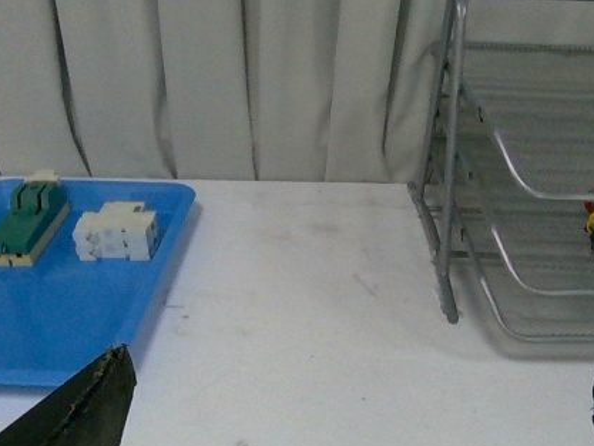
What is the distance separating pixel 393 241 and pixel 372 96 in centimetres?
17.1

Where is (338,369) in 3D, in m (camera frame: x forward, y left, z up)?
(0.463, -0.034, -0.120)

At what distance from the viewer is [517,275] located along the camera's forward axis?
0.42 metres

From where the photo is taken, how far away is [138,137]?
708mm

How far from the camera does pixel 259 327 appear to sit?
20.03 inches

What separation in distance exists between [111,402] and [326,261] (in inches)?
20.17

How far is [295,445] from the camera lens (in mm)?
397

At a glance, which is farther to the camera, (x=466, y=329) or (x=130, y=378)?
(x=466, y=329)

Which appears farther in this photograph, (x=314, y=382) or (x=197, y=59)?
(x=197, y=59)

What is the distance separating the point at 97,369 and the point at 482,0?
630 mm

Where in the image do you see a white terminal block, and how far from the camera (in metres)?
[116,234], 0.568 metres

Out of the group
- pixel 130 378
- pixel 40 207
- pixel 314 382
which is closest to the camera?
pixel 130 378

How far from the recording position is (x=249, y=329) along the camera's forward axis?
50.5 cm

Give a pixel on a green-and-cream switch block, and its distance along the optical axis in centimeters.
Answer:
(27, 223), 59.3 centimeters

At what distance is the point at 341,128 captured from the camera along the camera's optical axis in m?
0.69

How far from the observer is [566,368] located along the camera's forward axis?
1.523 ft

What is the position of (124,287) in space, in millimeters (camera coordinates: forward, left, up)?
(555, 168, -63)

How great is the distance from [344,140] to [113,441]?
24.72 inches

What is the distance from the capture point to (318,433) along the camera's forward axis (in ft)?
1.33
